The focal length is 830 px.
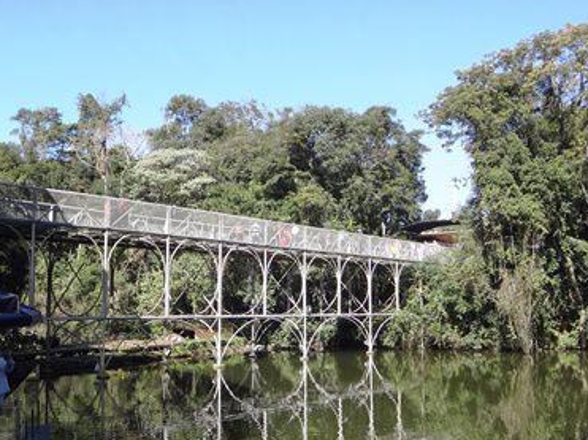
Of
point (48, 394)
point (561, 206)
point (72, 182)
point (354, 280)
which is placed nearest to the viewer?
point (48, 394)

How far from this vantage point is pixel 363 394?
66.8ft

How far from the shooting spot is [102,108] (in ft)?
155

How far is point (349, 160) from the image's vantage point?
39277 mm

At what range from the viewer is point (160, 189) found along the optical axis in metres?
40.0

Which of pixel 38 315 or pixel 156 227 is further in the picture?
pixel 156 227

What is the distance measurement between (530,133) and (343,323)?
1100cm

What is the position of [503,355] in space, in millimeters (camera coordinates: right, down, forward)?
(7879, 5122, 31749)

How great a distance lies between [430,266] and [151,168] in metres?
14.9

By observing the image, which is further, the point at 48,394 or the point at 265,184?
the point at 265,184

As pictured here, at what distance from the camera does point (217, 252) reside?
25.3 m

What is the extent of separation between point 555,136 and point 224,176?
16.5 meters

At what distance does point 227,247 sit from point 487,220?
36.2 ft

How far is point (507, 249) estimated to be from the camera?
31.1m

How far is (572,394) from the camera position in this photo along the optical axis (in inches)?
800

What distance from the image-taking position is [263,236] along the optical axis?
26349mm

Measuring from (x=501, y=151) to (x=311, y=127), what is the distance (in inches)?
424

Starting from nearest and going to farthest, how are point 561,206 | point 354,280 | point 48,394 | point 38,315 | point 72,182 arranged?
1. point 38,315
2. point 48,394
3. point 561,206
4. point 354,280
5. point 72,182

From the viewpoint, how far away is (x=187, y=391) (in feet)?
66.1

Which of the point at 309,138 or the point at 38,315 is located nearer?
the point at 38,315

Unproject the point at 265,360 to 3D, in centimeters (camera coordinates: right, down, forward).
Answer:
(-104, 508, 2991)

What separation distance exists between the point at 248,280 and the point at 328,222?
5653 millimetres

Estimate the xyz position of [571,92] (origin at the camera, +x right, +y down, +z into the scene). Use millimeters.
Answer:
(10617, -4898, 32441)
